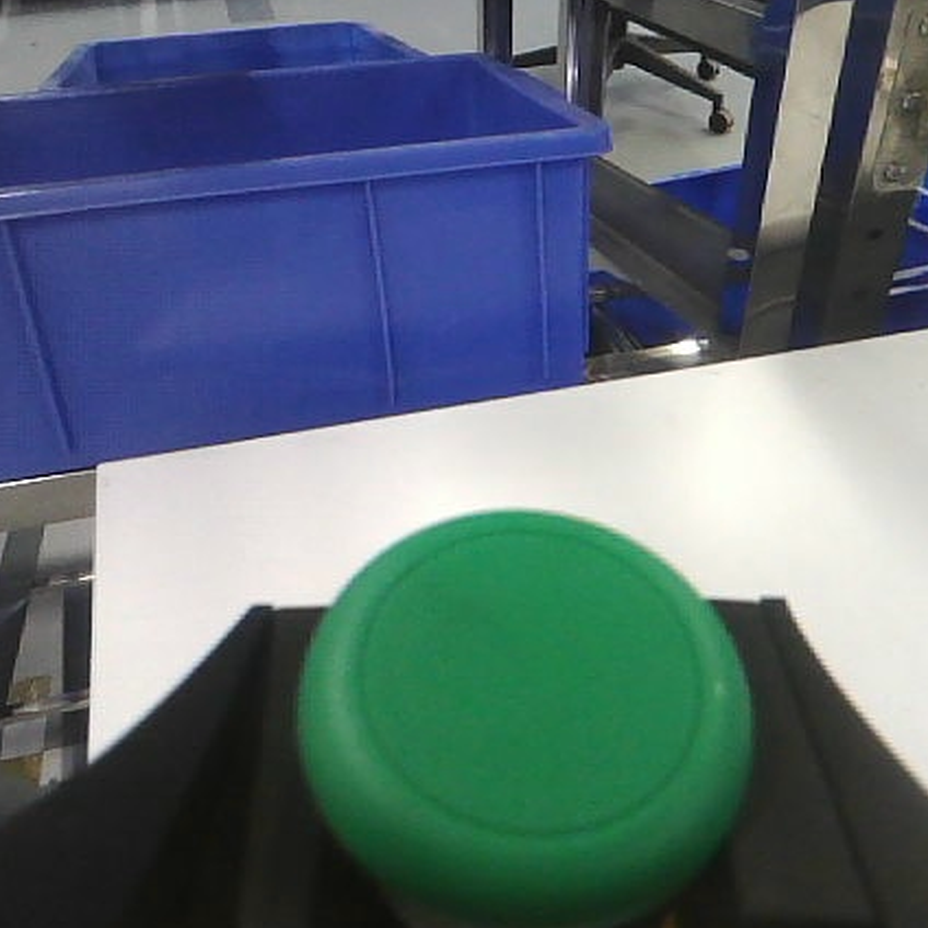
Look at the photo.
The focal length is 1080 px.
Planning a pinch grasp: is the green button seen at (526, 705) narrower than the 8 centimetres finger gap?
yes

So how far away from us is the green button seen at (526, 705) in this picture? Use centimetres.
Close to 8.6 centimetres.

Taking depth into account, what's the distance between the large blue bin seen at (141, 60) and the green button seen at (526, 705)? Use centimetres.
It's about 128.7 centimetres.

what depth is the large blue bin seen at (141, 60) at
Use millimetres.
Around 1232 millimetres.

